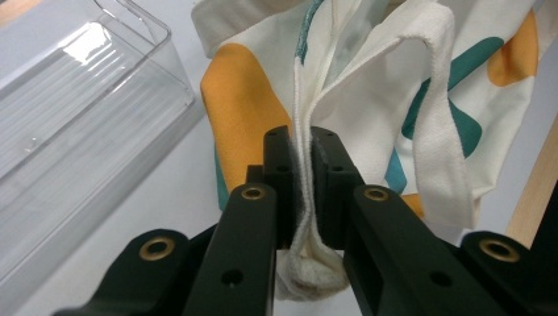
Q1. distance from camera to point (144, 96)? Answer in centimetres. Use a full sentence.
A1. The estimated depth of point (144, 96) from the camera is 26.8 cm.

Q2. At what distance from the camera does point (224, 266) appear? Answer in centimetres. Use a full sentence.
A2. The distance between the lens and point (224, 266) is 5.4 cm.

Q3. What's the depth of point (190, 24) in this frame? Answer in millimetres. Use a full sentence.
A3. From the lens, point (190, 24) is about 305 mm away.

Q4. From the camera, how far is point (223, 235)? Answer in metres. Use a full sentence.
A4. The distance from the camera to point (223, 235) is 0.062 m.

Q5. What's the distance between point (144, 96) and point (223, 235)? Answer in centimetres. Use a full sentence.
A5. The straight-line distance between point (144, 96) and point (223, 235) is 24.8 cm.

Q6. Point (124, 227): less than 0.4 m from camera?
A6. yes

